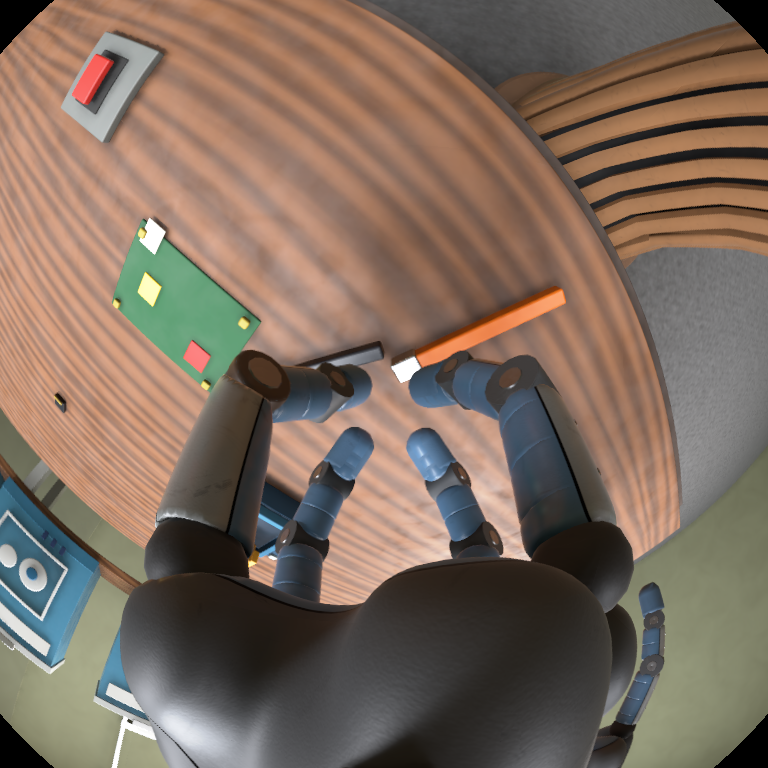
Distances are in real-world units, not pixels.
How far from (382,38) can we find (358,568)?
572 mm

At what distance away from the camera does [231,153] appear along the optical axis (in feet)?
0.48

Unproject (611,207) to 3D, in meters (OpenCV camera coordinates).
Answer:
(0.453, -0.351, 0.416)

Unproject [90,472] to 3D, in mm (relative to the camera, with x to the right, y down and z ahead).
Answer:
(-512, 155, 340)

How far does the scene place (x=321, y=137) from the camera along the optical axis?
0.476 feet

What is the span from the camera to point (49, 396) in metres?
0.26

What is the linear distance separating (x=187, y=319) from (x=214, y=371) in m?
0.05

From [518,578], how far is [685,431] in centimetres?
231.6

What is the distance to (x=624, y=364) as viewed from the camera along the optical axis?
21.6cm

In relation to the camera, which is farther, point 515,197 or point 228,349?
point 228,349

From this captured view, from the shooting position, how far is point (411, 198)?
0.544ft

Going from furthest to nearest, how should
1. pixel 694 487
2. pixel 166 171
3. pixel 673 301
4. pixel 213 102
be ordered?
pixel 694 487 → pixel 673 301 → pixel 166 171 → pixel 213 102

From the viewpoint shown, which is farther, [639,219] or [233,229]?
[639,219]

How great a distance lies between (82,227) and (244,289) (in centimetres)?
20.4

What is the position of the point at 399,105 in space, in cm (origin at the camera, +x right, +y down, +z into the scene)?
(1.0, -17.3, 13.3)

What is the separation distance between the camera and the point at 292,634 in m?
0.04

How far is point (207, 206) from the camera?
16.5cm

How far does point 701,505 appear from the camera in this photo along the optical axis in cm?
179.3

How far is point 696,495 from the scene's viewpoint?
1.67 m

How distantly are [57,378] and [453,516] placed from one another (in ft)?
1.64

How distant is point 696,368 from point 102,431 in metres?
2.24

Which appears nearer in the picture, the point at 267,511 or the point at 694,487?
the point at 267,511

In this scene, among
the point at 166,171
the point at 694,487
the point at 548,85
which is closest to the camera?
the point at 166,171
